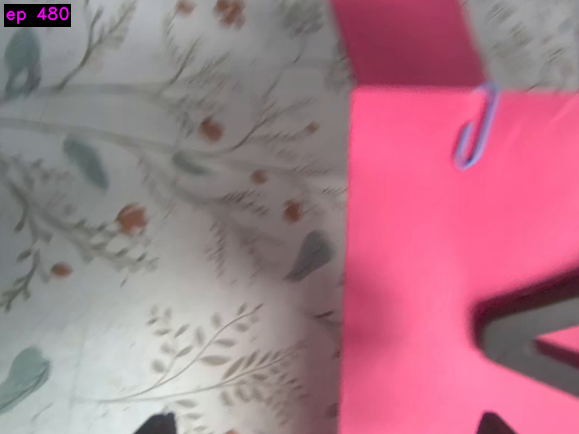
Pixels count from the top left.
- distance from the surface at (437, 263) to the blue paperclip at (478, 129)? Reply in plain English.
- They're about 38 mm apart.
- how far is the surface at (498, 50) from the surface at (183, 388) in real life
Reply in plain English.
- Just about 349 mm.
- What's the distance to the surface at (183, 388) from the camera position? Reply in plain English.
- It's roughly 169 mm from the lens.
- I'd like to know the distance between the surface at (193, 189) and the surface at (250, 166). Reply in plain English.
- Around 31 mm, point to point.
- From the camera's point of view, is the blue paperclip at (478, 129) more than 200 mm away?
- nope
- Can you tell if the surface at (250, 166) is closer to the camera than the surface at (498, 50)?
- yep
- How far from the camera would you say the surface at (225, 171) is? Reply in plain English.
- Estimated at 189 mm.
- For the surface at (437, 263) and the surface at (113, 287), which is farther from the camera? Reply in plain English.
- The surface at (113, 287) lies farther out.
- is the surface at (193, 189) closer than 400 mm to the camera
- yep
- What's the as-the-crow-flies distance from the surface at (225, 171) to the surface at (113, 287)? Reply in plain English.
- 68 mm
